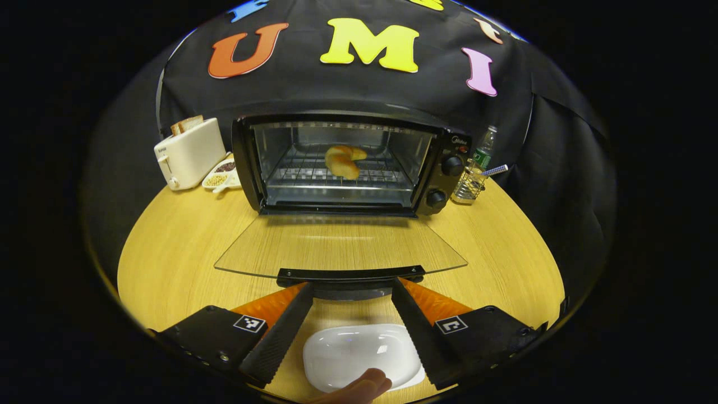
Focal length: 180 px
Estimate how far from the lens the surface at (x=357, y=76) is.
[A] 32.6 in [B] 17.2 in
[B]
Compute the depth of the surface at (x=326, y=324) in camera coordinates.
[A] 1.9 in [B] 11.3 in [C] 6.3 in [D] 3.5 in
[C]
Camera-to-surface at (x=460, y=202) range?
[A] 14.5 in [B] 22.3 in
[A]
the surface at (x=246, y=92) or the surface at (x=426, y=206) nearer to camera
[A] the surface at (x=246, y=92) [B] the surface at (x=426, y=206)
[B]
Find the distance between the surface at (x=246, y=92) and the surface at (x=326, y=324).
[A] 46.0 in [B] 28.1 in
[B]
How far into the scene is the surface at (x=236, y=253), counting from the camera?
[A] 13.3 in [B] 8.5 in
[B]
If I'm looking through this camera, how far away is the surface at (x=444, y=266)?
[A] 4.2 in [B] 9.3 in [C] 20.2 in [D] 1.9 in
[B]
